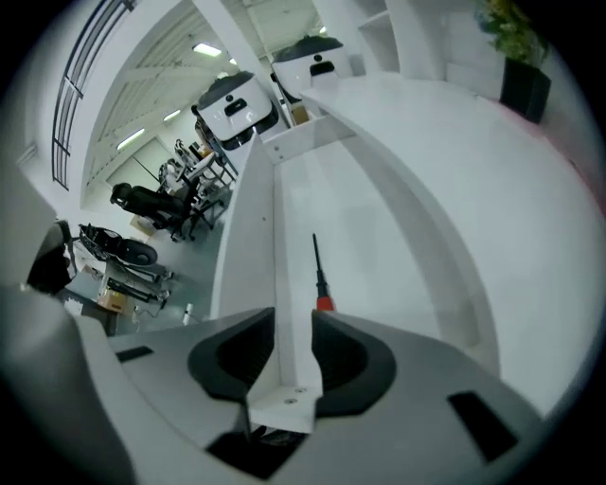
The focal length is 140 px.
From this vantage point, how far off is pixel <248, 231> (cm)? Roughly 20.7 cm.
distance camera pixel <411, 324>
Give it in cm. Roughly 13.6 cm.
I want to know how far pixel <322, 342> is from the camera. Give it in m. Roughly 0.083 m.
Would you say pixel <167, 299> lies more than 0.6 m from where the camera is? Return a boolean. True
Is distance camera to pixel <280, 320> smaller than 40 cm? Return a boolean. True
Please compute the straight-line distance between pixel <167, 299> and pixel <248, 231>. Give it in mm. Roughly 2175 mm.
